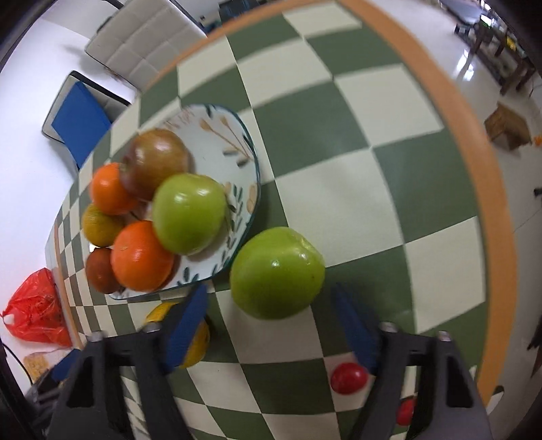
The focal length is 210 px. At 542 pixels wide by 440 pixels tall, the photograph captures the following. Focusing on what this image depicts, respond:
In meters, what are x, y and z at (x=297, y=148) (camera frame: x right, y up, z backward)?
(0.022, 0.063, -0.154)

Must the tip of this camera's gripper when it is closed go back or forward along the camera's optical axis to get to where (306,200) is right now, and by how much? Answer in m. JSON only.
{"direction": "forward", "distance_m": 0.022}

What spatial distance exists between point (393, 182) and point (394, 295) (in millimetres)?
83

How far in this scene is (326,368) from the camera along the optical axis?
14.3 cm

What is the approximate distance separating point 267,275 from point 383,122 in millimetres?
143

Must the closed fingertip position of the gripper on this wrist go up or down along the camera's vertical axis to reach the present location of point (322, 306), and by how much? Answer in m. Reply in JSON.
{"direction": "down", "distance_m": 0.021}

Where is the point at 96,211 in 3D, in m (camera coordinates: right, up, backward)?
(-0.187, 0.019, -0.168)

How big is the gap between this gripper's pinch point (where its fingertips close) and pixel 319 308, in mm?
47

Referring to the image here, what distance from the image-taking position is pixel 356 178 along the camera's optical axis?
0.457ft

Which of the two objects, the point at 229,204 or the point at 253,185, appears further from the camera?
the point at 229,204

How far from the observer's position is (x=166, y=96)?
0.21 metres

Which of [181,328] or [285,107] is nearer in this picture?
[181,328]

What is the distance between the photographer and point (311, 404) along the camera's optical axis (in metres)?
0.14

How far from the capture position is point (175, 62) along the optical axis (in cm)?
20.9

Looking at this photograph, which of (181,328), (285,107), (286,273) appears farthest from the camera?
(285,107)

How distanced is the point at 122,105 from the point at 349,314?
44.85 inches

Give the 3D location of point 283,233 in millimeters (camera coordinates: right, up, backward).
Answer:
(8, -2, -118)

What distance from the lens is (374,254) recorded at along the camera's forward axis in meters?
0.13

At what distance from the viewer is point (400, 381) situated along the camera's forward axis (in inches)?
1.63

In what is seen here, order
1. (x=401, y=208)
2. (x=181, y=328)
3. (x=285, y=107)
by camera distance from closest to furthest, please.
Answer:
(x=181, y=328) < (x=401, y=208) < (x=285, y=107)

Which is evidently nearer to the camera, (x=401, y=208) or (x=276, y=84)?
(x=401, y=208)

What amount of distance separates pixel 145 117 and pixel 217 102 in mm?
128

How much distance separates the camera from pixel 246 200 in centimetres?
14.3

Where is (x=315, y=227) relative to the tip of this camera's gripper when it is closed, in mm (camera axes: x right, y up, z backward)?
(33, 38, -20)

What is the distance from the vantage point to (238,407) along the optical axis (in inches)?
6.67

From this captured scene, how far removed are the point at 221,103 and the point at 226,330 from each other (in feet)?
0.72

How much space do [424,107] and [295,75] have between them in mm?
119
